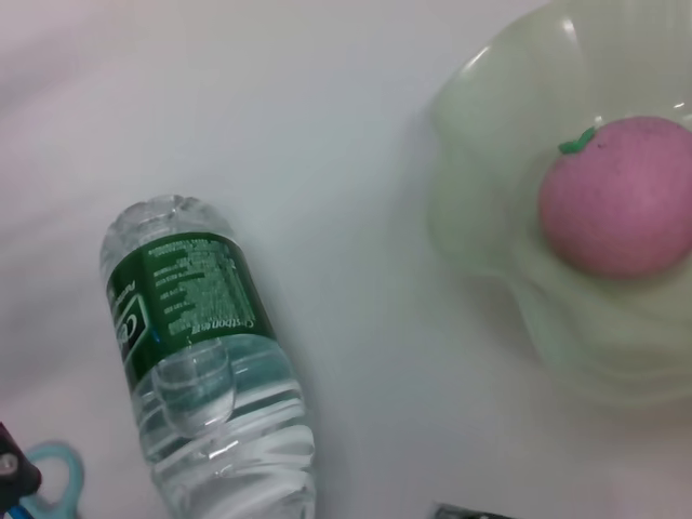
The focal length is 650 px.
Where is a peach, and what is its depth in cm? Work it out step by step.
Position in the image: (616, 195)
Edges: (615, 121), (615, 278)
Apparent size = 278 − 121 = 157 px
Actual size ≈ 6.2 cm
Distance from the camera = focal length × actual size ÷ apparent size = 650 × 6.2 ÷ 157 = 25.7 cm
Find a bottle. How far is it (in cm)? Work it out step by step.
Position in the image: (205, 356)
Edges: (128, 382), (280, 347)
Apparent size = √((280 − 128)² + (382 − 347)²) = 156 px
Actual size ≈ 5.6 cm
Distance from the camera = focal length × actual size ÷ apparent size = 650 × 5.6 ÷ 156 = 23.3 cm
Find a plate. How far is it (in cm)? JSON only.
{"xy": [488, 96], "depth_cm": 29.5}
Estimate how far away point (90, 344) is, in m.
0.31
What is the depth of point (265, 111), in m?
0.38
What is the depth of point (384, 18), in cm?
40.9
